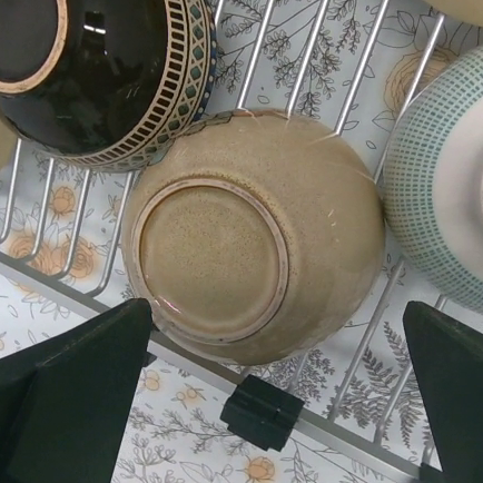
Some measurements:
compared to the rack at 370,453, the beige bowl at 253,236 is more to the left in this shot.
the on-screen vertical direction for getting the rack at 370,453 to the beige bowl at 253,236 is up
